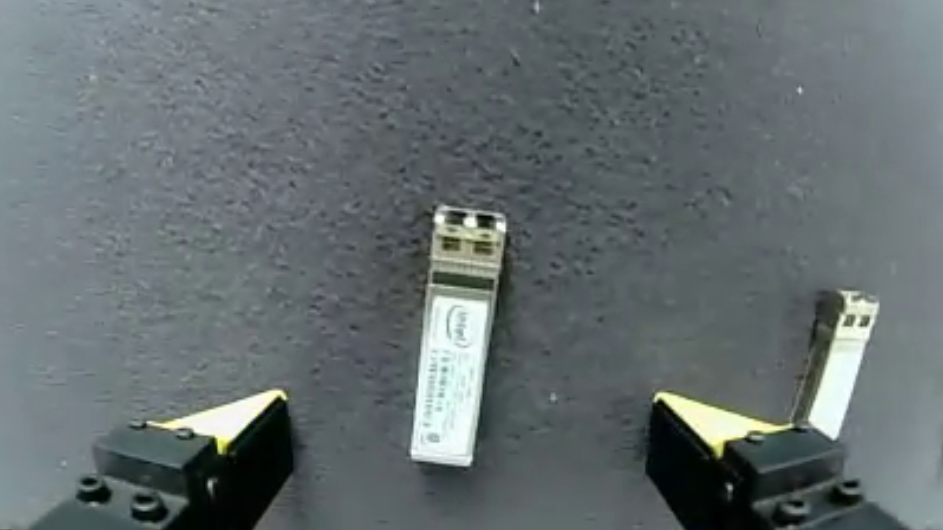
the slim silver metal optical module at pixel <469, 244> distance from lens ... 10 centimetres.
